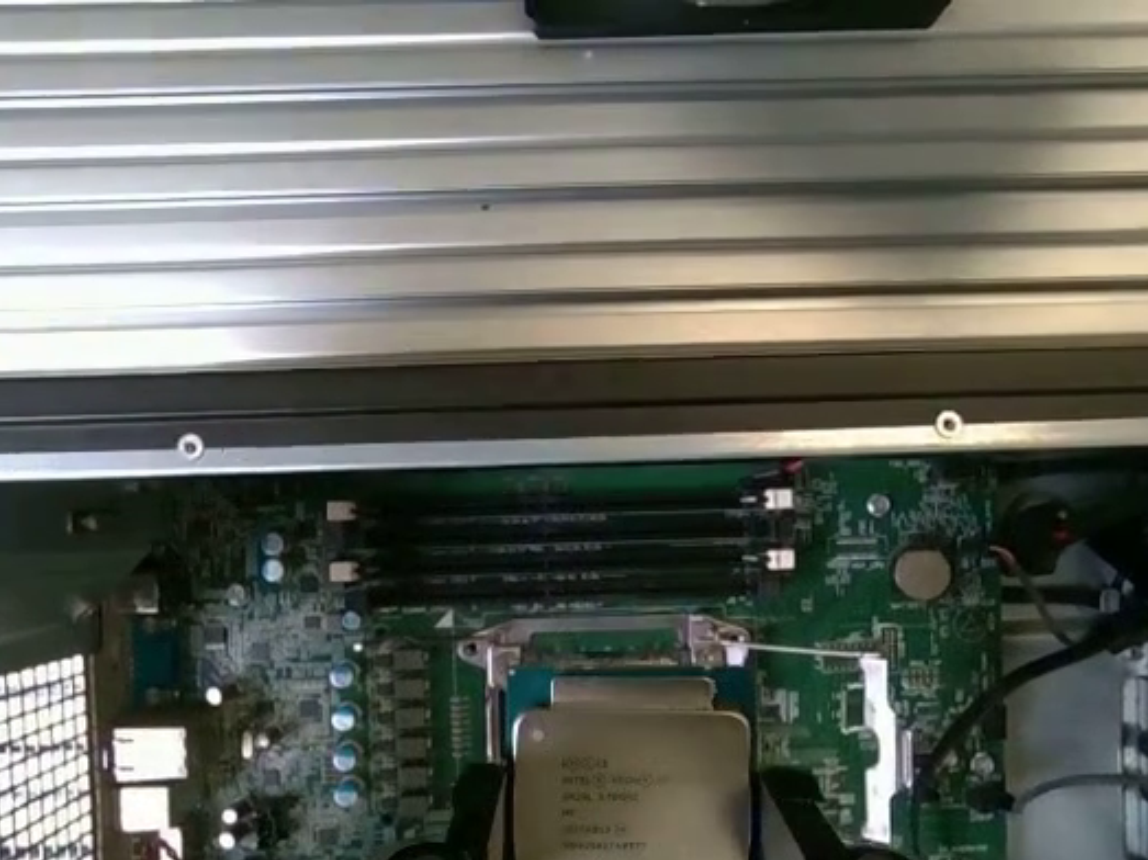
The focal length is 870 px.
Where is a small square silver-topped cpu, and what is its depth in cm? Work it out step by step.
Pixel: (633, 817)
Edges: (514, 811), (749, 811)
Span in the image = 749 − 514 = 235 px
Physical span ≈ 3.8 cm
Distance from the camera = focal length × physical span / span in the image = 870 × 3.8 / 235 = 14.1 cm
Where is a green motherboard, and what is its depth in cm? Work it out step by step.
Pixel: (332, 597)
Edges: (134, 687), (998, 645)
Span in the image = √((998 − 134)² + (687 − 645)²) = 865 px
Physical span ≈ 30.6 cm
Distance from the camera = focal length × physical span / span in the image = 870 × 30.6 / 865 = 30.8 cm
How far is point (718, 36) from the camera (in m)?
0.330
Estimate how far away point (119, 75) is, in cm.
32.6
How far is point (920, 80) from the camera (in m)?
0.331
